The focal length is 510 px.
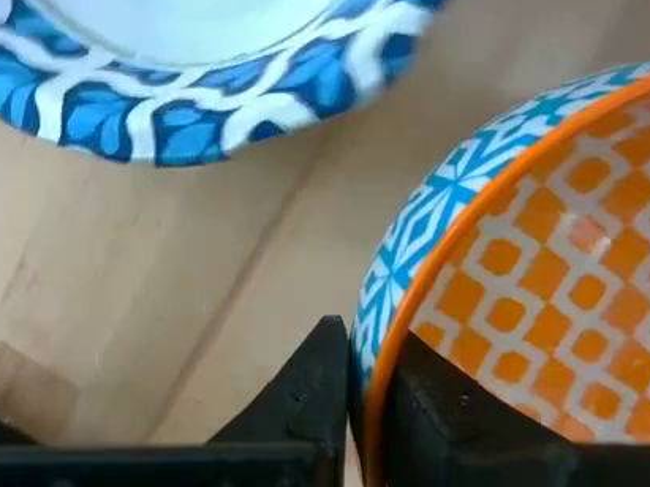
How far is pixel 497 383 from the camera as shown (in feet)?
0.444

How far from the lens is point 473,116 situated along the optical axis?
0.539 ft

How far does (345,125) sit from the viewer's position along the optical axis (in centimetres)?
16.7

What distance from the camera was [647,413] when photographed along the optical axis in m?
0.141

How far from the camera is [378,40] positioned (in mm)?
114

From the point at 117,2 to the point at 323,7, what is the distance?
6.4 cm

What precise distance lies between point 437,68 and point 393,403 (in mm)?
118

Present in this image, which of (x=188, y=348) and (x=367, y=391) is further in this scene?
(x=188, y=348)

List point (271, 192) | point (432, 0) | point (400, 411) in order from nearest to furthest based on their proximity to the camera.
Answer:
point (400, 411)
point (432, 0)
point (271, 192)

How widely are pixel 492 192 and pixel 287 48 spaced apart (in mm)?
90

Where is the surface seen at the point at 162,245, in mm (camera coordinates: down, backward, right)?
(1, -184, -59)

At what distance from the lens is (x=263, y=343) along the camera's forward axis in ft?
0.636

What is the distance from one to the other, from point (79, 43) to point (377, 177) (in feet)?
0.330

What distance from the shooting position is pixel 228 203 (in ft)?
0.581

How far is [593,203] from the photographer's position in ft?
0.403

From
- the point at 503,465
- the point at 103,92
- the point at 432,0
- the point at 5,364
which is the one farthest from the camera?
the point at 5,364

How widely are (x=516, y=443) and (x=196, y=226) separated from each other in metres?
0.143

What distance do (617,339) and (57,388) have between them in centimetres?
20.4

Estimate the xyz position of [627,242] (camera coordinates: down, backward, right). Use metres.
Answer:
(0.000, -0.130, 0.076)

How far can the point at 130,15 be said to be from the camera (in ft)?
0.513

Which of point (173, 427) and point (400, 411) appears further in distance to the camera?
point (173, 427)

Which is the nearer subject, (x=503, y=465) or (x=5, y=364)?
(x=503, y=465)

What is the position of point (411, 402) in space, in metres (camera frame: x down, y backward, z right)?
(0.022, -0.070, 0.012)
